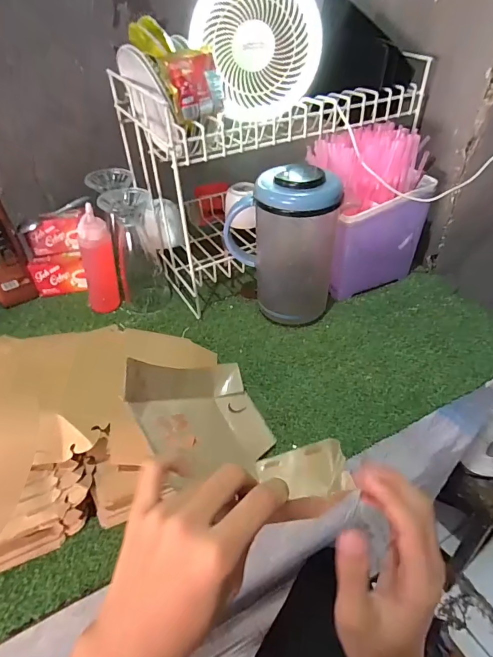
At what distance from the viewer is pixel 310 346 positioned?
23.74 inches

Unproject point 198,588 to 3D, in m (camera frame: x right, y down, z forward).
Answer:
(-0.027, 0.143, 0.216)

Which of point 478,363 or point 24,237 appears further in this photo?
point 24,237

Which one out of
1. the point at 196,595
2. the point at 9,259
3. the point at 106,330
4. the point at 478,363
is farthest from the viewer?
the point at 9,259

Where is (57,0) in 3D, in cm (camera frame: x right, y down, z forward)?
(-65.9, -114.4, 136.8)

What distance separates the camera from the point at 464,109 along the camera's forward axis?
1.974ft

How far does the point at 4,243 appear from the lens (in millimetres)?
642

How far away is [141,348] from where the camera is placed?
484 millimetres

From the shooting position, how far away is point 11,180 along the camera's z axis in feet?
5.282

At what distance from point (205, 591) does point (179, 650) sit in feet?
0.138

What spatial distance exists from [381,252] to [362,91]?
0.797 feet

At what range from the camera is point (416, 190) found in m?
0.591

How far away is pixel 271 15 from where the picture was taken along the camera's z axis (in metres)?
0.542

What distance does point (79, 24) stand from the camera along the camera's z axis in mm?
1432

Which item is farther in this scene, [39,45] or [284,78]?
[39,45]

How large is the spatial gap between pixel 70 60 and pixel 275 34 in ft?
4.342

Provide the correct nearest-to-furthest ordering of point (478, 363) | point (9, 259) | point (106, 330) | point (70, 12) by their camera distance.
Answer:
point (106, 330)
point (478, 363)
point (9, 259)
point (70, 12)

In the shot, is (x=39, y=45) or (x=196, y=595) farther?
(x=39, y=45)

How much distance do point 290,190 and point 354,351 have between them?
0.252 m

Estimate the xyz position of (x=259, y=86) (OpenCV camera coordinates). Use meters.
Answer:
(0.019, -0.360, 0.583)

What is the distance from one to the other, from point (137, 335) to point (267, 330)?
0.217 meters

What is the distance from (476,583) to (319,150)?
4.564ft

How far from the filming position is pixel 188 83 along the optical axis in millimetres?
474
